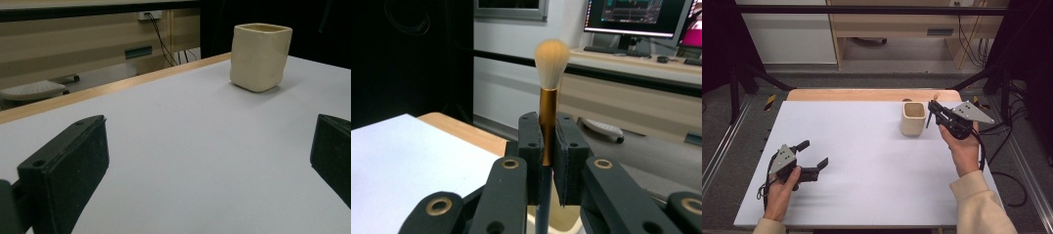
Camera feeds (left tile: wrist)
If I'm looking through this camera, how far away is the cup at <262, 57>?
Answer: Looks like 14.4 in.
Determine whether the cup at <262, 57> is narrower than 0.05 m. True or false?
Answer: False
